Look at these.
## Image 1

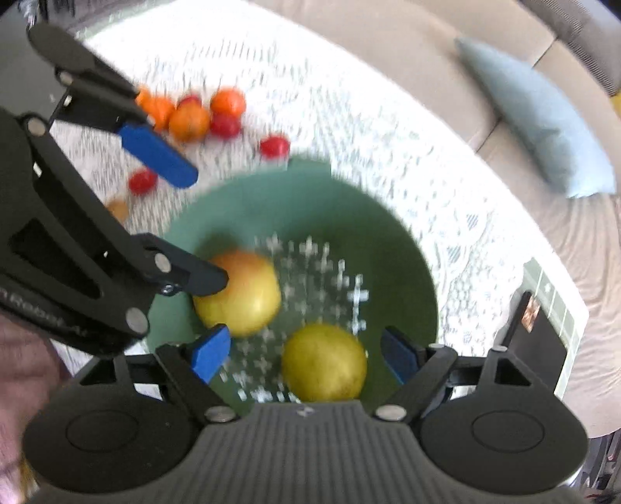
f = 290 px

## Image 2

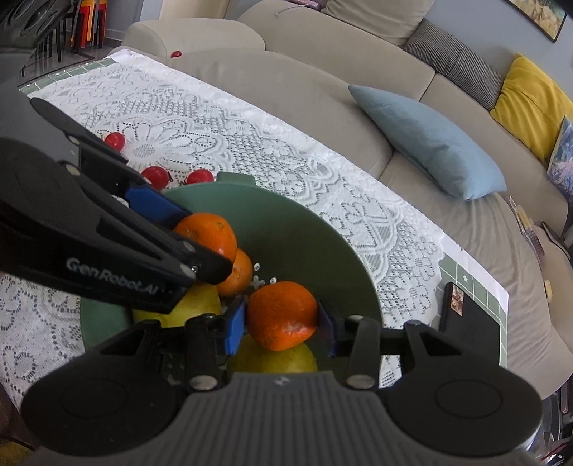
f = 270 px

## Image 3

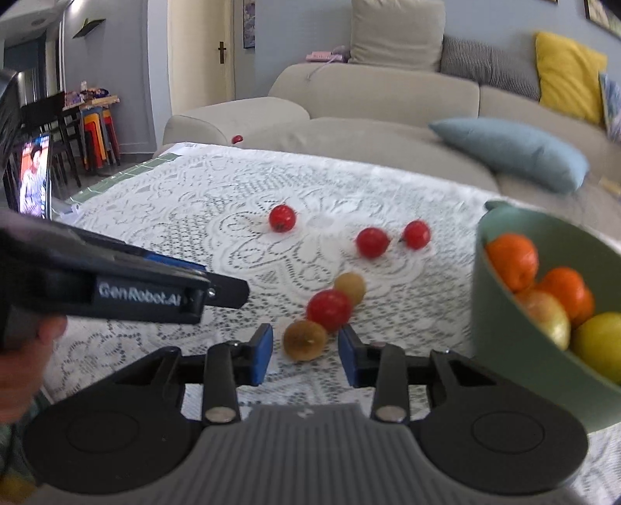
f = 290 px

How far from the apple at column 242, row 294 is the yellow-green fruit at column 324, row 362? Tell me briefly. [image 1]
7.1 cm or so.
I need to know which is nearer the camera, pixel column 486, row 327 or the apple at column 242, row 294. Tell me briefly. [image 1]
Looks like the apple at column 242, row 294.
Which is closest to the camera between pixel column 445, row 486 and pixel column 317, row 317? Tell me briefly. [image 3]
It looks like pixel column 445, row 486 is nearer.
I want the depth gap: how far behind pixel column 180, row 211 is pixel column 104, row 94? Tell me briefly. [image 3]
That's about 140.3 cm.
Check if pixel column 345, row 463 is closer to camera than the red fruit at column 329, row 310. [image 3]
Yep
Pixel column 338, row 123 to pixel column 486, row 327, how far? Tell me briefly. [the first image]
approx 31.1 cm
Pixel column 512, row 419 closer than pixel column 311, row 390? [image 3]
Yep
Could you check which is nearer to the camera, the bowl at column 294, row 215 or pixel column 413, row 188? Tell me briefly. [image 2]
The nearer one is the bowl at column 294, row 215.
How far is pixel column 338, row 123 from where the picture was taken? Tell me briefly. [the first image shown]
About 34.4 cm.
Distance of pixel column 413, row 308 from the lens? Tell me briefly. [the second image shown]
Pixel column 413, row 308 sits about 30.5 cm away.
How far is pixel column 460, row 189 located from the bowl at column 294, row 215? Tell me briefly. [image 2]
About 46.8 cm.
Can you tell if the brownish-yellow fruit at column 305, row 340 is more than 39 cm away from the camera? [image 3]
Nope
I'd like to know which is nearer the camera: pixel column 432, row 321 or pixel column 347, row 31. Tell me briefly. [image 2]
The closer one is pixel column 432, row 321.
